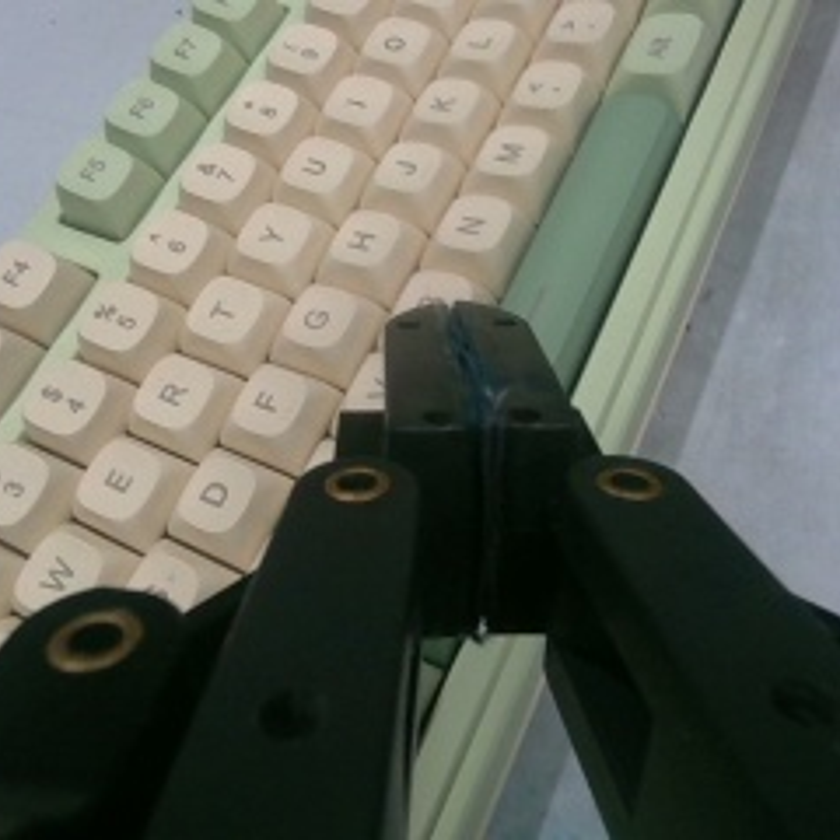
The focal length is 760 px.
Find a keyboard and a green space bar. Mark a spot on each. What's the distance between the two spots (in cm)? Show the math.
Keyboard: pixel (362, 159), depth ≈ 16.0 cm
Green space bar: pixel (575, 253), depth ≈ 13.8 cm
Difference in the image plane ≈ 4.7 cm
Depth difference = 16.0 - 13.8 = 2.2 cm
Total distance = sqrt(difference in the image plane^2 + depth difference^2) = sqrt(4.7^2 + 2.2^2) = 5.2 cm
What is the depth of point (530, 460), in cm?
8.5
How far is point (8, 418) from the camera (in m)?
0.15
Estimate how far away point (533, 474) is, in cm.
8.5
